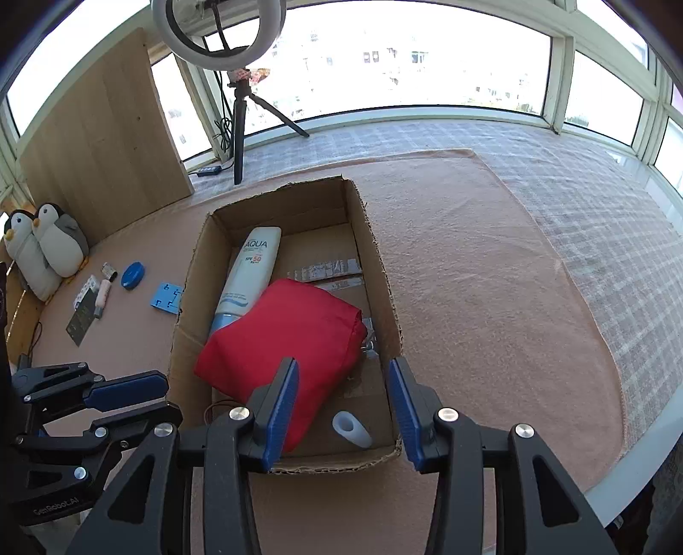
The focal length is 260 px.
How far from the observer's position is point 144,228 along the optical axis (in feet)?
1.354

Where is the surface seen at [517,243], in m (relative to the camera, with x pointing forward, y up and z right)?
(0.259, 0.062, 0.206)

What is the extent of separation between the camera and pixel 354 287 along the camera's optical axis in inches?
9.94

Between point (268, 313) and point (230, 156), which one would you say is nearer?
point (268, 313)

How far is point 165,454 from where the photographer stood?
0.173 ft

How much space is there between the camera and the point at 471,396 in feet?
0.605

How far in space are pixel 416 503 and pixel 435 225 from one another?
0.924 feet

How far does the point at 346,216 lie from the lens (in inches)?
11.64

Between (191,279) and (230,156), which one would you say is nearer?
(191,279)

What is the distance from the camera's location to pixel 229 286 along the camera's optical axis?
0.235m

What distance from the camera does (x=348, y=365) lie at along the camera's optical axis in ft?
0.583

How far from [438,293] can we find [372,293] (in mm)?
68

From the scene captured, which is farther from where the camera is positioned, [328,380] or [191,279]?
[191,279]

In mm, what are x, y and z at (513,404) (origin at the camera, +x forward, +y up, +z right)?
(173, -90, 142)

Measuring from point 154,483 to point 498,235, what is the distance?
34.9 cm

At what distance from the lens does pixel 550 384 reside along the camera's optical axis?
17.3 cm

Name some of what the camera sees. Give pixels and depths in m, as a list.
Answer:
- tripod (240, 128): 0.365 m

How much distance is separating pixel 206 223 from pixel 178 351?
0.146 metres
